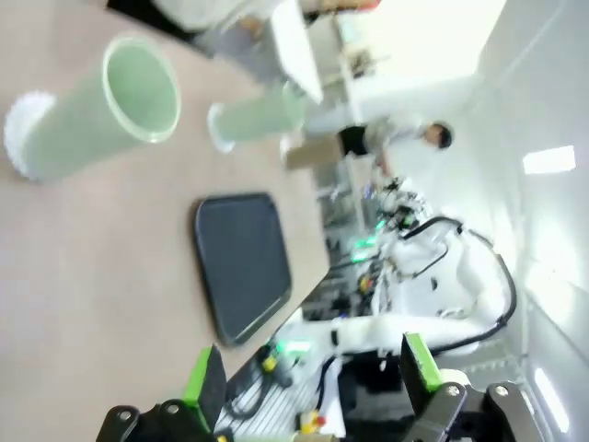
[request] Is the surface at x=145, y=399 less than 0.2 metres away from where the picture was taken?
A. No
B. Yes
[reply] A.
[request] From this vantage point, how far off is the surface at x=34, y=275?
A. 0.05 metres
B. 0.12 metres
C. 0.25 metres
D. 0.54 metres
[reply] C.
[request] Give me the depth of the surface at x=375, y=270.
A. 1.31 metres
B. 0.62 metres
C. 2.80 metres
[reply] C.
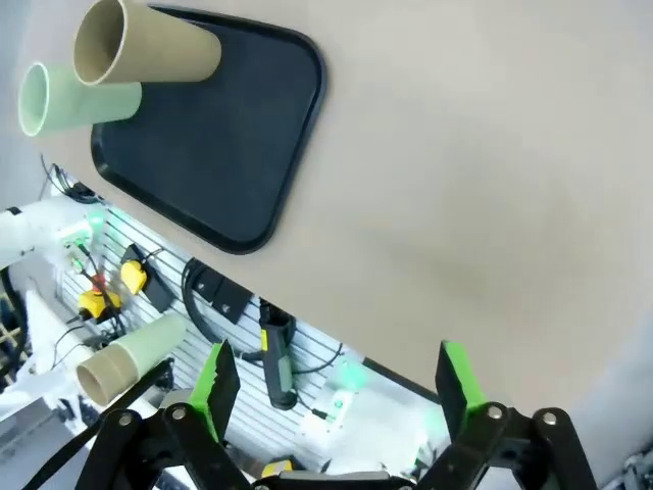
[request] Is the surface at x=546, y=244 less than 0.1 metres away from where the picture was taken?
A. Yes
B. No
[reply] B.
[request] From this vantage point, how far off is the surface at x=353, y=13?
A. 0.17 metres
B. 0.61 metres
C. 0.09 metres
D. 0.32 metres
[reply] D.
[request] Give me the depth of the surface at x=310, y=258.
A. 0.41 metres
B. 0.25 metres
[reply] A.
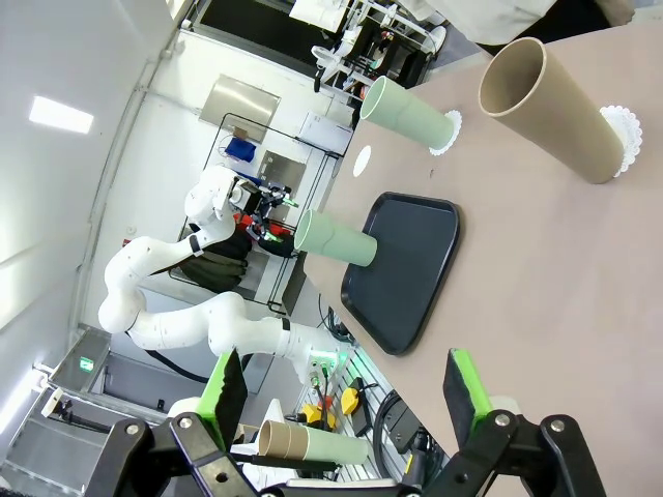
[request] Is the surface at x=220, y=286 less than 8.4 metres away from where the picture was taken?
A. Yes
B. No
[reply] A.
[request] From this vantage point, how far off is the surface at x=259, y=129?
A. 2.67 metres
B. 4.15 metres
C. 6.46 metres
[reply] B.
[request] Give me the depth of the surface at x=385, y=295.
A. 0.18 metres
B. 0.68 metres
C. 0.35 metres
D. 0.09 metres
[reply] B.
